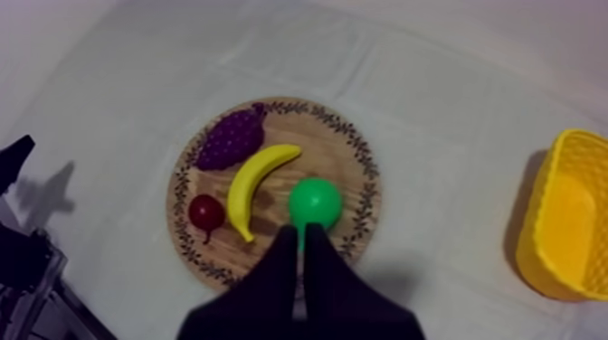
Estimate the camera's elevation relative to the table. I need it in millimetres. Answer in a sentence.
It's 450mm up.

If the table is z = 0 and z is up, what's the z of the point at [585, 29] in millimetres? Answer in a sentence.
It's 125mm up.

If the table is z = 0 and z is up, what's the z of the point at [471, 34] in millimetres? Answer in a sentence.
Its height is 41mm.

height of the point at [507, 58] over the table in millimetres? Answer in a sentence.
Its height is 25mm.

